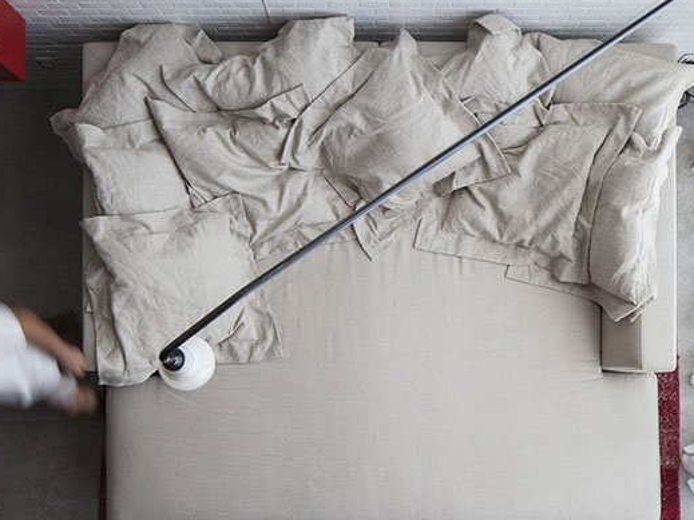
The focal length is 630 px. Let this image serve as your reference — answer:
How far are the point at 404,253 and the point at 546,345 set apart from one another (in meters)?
0.57

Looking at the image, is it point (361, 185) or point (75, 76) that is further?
point (75, 76)

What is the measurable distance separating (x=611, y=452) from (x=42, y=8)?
241 centimetres

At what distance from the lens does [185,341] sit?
3.71ft

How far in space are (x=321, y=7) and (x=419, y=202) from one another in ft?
2.37

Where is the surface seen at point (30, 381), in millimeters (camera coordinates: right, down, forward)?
(-857, 329, 1829)

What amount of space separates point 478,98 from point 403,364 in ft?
2.98

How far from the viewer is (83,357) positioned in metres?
2.07

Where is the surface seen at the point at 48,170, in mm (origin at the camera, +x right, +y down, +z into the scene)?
(-1266, -388, 2820)

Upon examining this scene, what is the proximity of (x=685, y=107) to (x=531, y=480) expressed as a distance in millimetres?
1672

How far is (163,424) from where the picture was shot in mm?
2136

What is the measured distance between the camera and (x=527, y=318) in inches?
81.7

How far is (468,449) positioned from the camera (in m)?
2.06

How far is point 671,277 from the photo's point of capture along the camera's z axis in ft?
6.63

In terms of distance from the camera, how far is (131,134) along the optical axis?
2083 millimetres

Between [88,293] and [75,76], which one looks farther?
[75,76]

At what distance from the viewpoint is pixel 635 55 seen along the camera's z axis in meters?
1.98

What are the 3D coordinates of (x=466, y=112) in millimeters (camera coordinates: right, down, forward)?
(384, -474, 1978)

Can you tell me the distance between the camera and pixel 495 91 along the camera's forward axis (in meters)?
1.98

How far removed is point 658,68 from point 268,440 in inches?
69.2

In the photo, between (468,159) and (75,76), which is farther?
(75,76)
